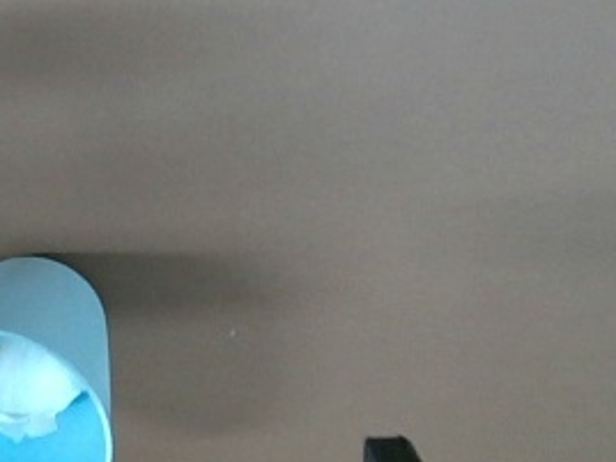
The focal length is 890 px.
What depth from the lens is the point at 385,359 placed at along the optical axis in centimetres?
35.5

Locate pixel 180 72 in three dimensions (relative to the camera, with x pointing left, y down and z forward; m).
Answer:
(0.045, -0.056, 0.307)

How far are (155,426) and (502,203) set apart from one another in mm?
158

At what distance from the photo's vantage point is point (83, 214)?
12.69 inches

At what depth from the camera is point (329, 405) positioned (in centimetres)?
36.0

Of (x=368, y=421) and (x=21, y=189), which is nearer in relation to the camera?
(x=21, y=189)

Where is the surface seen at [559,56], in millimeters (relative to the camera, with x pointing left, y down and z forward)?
(-86, -61, 319)

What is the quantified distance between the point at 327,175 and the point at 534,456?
14.2 centimetres

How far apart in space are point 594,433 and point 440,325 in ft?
0.252

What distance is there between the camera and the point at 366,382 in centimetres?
35.8

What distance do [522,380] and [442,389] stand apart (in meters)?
0.030

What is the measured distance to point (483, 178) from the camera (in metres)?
0.332

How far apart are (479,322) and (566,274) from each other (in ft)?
0.118

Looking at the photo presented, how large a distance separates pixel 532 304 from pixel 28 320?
0.186m

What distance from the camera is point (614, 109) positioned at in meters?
0.328

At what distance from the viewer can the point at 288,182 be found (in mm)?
326

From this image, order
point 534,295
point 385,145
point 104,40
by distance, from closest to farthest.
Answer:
point 104,40
point 385,145
point 534,295

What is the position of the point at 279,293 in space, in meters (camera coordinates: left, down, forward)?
(0.012, 0.023, 0.341)

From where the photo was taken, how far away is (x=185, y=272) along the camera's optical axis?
334 millimetres

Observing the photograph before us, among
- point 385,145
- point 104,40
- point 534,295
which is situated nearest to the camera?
point 104,40

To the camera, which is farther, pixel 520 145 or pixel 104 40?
pixel 520 145

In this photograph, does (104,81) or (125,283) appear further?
(125,283)

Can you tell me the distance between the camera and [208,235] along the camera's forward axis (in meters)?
0.330
